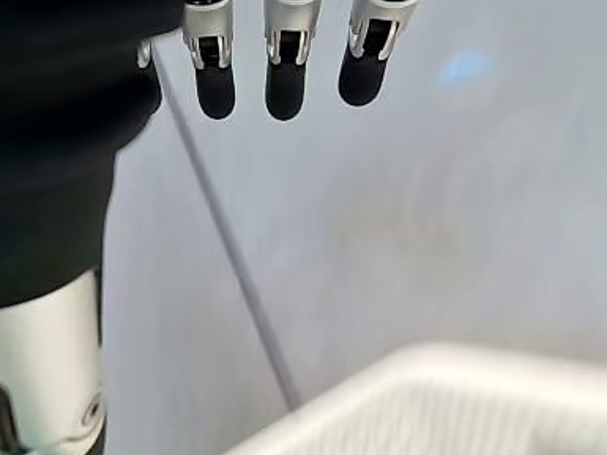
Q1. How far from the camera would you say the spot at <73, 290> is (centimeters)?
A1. 7.4

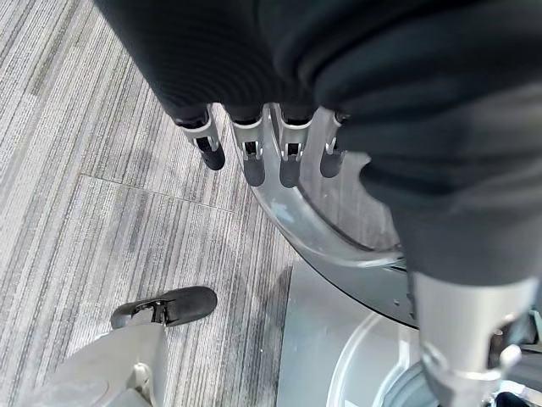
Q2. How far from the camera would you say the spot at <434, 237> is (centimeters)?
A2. 7.0

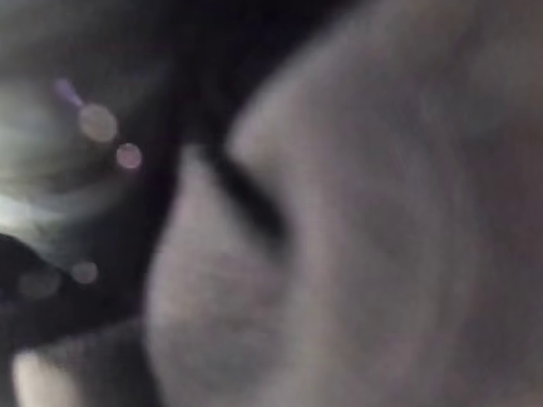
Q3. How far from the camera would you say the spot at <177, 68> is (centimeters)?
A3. 8.4

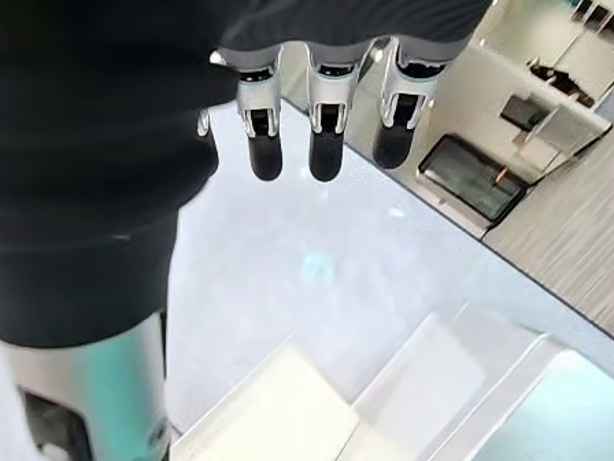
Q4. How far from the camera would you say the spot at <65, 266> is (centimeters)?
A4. 5.9

